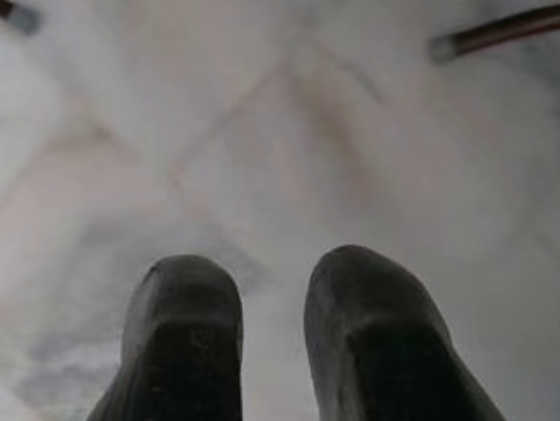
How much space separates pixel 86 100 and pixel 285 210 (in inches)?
8.97

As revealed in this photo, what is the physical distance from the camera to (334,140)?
0.68 metres

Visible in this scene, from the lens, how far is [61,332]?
645 millimetres

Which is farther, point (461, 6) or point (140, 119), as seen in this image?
point (461, 6)

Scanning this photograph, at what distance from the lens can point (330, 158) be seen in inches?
26.60

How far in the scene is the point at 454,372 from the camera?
69 mm

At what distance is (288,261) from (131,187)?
0.544ft

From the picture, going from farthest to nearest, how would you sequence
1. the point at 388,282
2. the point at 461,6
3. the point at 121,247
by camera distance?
the point at 461,6, the point at 121,247, the point at 388,282

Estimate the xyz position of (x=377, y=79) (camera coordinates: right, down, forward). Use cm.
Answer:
(9.4, -12.7, 70.7)

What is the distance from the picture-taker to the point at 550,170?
685mm

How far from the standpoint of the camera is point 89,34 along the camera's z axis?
2.364 ft

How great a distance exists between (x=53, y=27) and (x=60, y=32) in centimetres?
1.1

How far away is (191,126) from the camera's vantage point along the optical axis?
686 millimetres

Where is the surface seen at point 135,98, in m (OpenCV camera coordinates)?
(-0.144, -0.110, 0.695)

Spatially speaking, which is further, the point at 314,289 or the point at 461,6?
the point at 461,6

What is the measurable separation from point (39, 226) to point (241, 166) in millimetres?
203

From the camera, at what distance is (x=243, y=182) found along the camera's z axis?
670 mm

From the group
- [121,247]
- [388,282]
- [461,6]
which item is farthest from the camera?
[461,6]

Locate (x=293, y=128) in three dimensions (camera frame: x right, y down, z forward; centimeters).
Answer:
(1.2, -7.8, 68.4)

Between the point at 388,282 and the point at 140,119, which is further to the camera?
the point at 140,119

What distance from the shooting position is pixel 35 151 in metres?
0.68

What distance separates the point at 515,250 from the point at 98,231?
385mm
